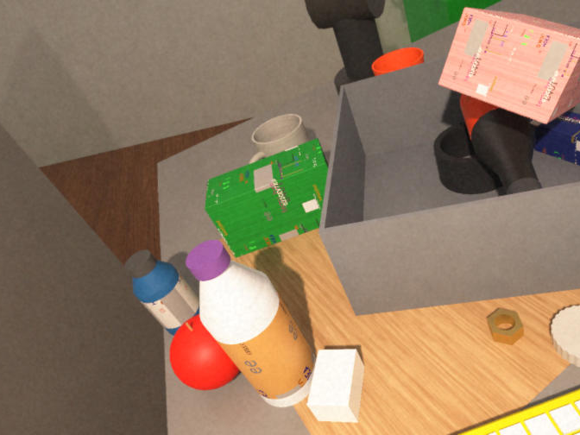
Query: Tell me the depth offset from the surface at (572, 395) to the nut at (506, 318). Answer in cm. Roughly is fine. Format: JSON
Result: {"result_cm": 7}
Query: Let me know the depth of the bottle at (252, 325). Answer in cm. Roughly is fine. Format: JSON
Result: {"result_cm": 34}
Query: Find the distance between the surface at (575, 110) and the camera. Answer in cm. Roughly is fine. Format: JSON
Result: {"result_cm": 57}
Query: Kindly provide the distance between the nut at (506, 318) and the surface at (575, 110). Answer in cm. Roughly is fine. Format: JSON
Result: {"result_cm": 36}
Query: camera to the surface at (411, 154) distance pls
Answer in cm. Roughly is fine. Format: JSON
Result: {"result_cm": 63}
